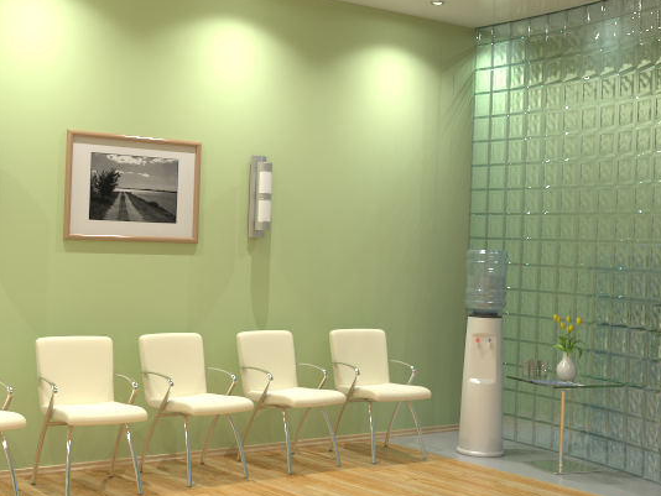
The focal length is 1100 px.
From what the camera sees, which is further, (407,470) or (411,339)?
(411,339)

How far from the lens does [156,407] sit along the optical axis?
6949 millimetres

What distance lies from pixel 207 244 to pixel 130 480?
1.71 metres

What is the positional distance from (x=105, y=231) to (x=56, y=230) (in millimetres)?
346

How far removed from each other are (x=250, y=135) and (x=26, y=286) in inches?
77.6

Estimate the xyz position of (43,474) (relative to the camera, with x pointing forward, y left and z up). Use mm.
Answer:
(6842, 1797, -1419)

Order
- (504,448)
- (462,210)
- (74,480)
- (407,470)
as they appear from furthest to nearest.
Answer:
(462,210)
(504,448)
(407,470)
(74,480)

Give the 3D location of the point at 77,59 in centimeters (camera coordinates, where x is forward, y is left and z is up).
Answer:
(693, 161, 120)

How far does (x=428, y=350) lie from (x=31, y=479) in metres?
3.51

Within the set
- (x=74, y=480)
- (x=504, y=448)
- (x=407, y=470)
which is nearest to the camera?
(x=74, y=480)

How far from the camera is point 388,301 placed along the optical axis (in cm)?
865

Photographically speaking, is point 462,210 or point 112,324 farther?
point 462,210

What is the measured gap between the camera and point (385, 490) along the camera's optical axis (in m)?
6.82

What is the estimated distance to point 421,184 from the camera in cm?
885

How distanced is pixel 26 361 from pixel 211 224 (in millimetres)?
1600

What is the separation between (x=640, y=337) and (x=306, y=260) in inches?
95.1

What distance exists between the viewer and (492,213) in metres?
8.99

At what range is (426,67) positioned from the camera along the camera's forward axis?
885cm

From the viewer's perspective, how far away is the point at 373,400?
315 inches

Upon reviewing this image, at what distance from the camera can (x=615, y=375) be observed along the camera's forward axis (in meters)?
7.81

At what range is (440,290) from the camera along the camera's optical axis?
9011mm

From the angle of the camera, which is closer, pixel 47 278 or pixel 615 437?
pixel 47 278

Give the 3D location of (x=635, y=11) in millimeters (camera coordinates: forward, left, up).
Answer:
(7716, -2127, 1651)
